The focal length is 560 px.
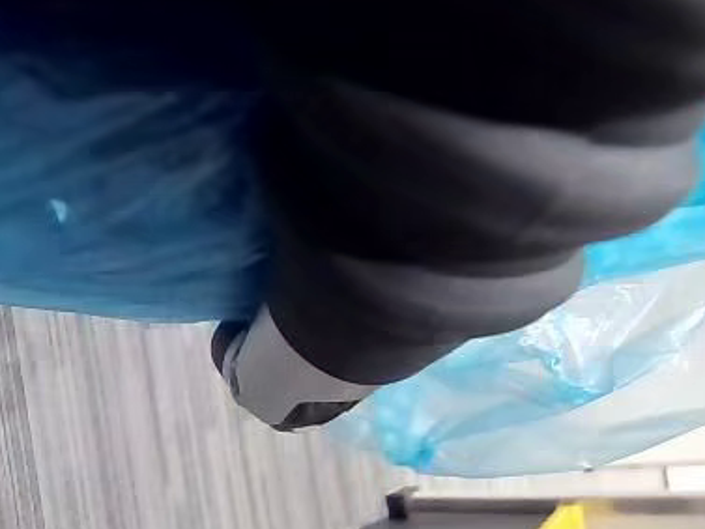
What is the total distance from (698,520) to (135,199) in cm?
140.9

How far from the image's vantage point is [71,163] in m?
0.089

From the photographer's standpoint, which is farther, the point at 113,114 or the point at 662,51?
the point at 113,114

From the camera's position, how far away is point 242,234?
0.373ft

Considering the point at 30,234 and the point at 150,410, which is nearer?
the point at 30,234

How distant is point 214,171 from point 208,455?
85.5 centimetres

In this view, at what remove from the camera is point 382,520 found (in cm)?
123.3

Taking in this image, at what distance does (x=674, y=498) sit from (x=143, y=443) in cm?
107.2

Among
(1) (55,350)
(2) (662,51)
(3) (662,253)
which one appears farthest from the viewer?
(1) (55,350)

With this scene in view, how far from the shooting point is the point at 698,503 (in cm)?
118.3

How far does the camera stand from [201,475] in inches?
32.99

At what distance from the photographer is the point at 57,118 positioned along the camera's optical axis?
83 mm

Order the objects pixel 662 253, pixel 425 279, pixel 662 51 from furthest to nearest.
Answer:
pixel 662 253
pixel 425 279
pixel 662 51

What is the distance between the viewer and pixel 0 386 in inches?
23.94

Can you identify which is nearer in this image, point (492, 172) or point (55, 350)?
point (492, 172)

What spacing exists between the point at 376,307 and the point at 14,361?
0.687m

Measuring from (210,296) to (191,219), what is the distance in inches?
1.34

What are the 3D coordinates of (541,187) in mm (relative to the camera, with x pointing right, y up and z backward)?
(20, 8, -64)

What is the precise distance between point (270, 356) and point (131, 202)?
2.81 inches

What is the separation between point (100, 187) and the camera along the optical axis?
0.303 feet

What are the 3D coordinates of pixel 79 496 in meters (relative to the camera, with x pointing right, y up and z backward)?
(-0.350, -0.297, -0.664)

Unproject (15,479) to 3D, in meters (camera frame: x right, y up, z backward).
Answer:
(-0.395, -0.251, -0.600)

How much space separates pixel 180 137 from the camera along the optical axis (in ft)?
0.292
